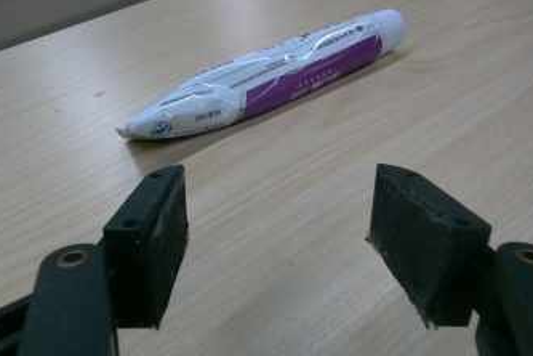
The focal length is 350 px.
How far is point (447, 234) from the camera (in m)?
0.07
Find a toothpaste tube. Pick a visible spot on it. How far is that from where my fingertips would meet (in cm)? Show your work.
Where the fingertips would meet: at (282, 186), depth: about 11.4 cm
Toothpaste tube: at (274, 74), depth: about 20.6 cm
Ahead = object depth - fingertip depth = 20.6 - 11.4 = 9.2 cm
Right of the fingertips: about 0.3 cm
Down from the fingertips: about -6.0 cm
Straight-line distance = sqrt(ahead^2 + right^2 + down^2) = sqrt(9.2^2 + 0.3^2 + (-6.0)^2) = 11.0 cm
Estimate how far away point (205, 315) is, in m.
0.13
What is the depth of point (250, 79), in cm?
20.3
